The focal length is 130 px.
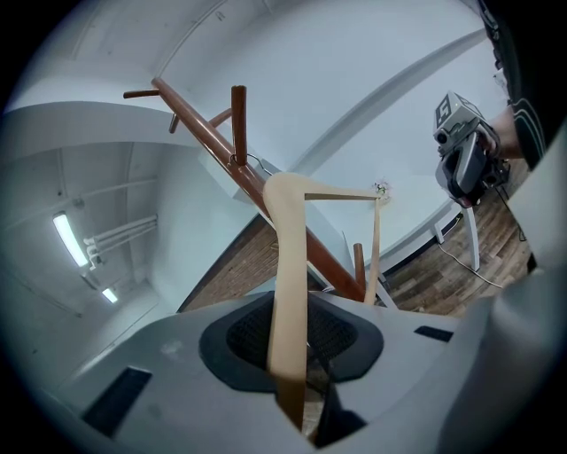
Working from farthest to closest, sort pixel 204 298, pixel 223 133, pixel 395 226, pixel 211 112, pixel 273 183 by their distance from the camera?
pixel 204 298 > pixel 211 112 > pixel 223 133 > pixel 395 226 > pixel 273 183

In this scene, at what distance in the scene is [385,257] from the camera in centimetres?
61.2

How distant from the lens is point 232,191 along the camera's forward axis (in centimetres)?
100.2

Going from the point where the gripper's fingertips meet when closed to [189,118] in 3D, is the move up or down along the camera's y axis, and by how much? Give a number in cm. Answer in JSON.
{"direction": "up", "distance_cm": 24.4}

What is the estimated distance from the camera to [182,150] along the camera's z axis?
1242 mm

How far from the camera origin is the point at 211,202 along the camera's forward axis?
1370 mm

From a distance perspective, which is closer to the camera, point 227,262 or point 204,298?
point 227,262

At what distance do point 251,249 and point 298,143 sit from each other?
48.37 inches

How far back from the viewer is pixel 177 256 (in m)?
1.985

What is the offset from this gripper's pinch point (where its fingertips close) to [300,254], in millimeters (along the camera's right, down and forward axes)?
(5, -29, 1)

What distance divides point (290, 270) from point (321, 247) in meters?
0.097

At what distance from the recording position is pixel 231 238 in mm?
1462

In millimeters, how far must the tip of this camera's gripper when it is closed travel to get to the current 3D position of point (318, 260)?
87

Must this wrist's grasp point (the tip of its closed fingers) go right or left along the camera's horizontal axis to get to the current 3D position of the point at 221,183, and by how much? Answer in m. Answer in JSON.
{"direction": "left", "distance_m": 0.537}

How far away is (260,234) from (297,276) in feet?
4.526

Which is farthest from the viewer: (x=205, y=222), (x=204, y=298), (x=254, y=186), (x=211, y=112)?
(x=204, y=298)

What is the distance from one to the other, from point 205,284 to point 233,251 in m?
1.184

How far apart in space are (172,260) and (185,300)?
1412mm

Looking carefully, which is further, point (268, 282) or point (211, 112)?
point (268, 282)

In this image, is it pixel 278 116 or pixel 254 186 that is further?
pixel 278 116

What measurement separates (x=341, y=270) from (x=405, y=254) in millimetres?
1455

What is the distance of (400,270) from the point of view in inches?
43.79

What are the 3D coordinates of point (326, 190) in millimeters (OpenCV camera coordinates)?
(54, -47, 168)

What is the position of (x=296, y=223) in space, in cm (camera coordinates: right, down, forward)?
(1.0, -0.2, 12.4)

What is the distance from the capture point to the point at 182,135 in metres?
0.696

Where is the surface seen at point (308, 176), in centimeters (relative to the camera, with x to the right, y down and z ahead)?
(19.4, -41.3, 107.3)

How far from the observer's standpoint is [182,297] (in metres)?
2.638
